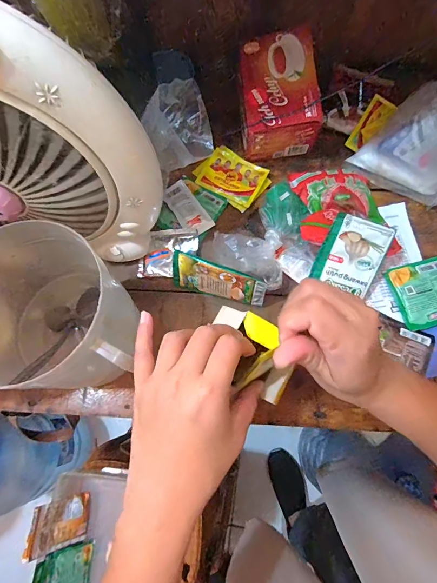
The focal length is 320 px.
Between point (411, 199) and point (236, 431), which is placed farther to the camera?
point (411, 199)

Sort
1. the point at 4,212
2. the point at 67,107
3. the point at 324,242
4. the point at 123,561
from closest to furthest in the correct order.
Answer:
the point at 123,561, the point at 67,107, the point at 4,212, the point at 324,242

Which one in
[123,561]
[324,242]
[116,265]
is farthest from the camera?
[116,265]

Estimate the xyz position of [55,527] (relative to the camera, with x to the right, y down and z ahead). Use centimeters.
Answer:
(-28.2, 40.8, 56.1)

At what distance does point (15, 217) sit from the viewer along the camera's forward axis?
11.02 inches

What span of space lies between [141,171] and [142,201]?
0.036 m

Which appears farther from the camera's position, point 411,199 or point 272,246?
point 411,199

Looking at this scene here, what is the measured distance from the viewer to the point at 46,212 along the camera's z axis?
0.295 m

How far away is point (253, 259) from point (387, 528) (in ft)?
0.917

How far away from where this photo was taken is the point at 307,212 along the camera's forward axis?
39.1 centimetres

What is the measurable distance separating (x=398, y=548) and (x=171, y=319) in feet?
0.971

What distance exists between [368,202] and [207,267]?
0.694 feet

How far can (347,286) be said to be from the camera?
356 mm

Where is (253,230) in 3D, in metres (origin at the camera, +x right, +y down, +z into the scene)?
(0.045, -0.077, 0.409)

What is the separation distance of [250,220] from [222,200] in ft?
0.143

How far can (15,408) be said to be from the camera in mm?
354

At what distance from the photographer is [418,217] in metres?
0.404

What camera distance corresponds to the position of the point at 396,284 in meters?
0.374

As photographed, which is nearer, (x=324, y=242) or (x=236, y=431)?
(x=236, y=431)

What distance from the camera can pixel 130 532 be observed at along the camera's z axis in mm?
197

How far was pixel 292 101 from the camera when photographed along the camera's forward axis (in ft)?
1.205

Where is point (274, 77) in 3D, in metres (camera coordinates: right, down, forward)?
(0.065, -0.247, 0.375)

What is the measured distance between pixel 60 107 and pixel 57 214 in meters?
0.112
